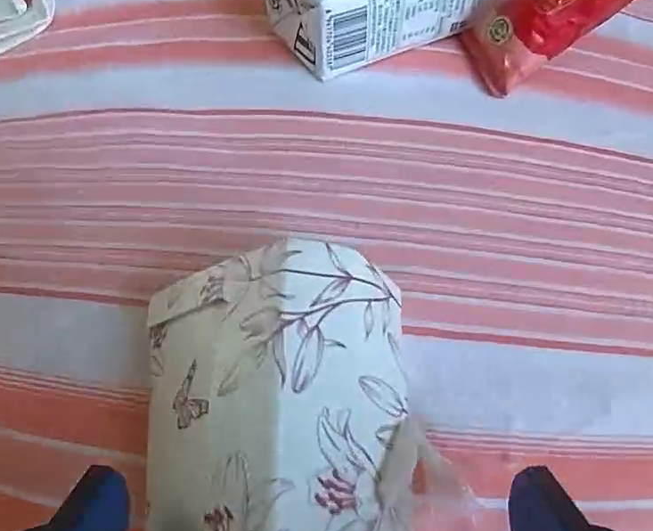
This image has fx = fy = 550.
Operator: In this picture, how far from the camera is the surface at (x=618, y=409)? Write numbers in words.
Robot: six inches
Operator: I'd like the distance from the camera to the surface at (x=471, y=42). Write numbers in words.
Robot: eight inches
Operator: what is distance of the surface at (x=355, y=15) to the camera
Write numbers in words.
Robot: seven inches
Operator: I'm trying to figure out if the surface at (x=305, y=268) or the surface at (x=247, y=241) is closer to the camera. Which?
Robot: the surface at (x=305, y=268)
Operator: Looking at this photo, what's the depth of the surface at (x=538, y=156)? Write numbers in words.
Robot: seven inches
Operator: Checking: how far is the surface at (x=230, y=291) from my camera right now? Write numbers in words.
Robot: five inches
Operator: how far the surface at (x=230, y=291) from the surface at (x=618, y=409)
Write numbers in words.
Robot: four inches
